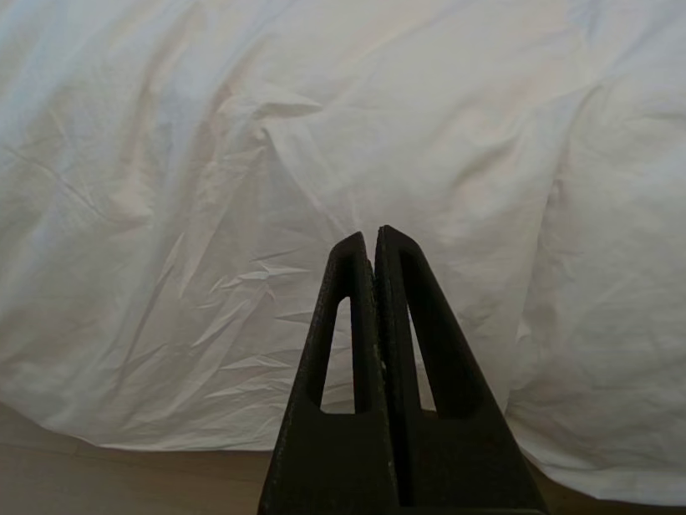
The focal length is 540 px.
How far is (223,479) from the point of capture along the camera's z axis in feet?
2.715

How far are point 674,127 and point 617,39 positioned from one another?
9.8 cm

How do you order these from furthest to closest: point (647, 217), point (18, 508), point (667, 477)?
1. point (18, 508)
2. point (667, 477)
3. point (647, 217)

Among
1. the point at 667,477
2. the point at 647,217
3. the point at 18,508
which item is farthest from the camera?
the point at 18,508

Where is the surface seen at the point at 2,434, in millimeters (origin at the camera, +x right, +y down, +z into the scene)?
(-568, 296, 877)

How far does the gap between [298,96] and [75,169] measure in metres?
0.212

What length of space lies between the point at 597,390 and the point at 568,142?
196mm

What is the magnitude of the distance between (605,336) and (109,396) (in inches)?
17.95

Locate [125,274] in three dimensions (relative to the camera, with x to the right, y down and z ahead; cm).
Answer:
(-19.9, 1.6, 49.3)

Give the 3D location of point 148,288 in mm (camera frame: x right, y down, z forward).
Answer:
(-176, 28, 486)

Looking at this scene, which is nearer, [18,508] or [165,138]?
[165,138]

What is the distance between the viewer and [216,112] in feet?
1.478

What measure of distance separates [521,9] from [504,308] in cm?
27.1

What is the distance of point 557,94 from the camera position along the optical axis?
0.425 metres

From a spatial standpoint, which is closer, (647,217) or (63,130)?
(647,217)

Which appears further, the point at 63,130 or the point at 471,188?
the point at 63,130

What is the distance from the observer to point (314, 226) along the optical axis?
0.438m

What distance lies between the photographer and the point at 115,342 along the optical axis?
1.675ft

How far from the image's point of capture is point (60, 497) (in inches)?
32.32

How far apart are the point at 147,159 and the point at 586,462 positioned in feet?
1.508

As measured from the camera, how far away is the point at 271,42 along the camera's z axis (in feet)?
1.504

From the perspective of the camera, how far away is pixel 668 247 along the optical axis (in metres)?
0.401

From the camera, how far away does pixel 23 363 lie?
57.8 centimetres
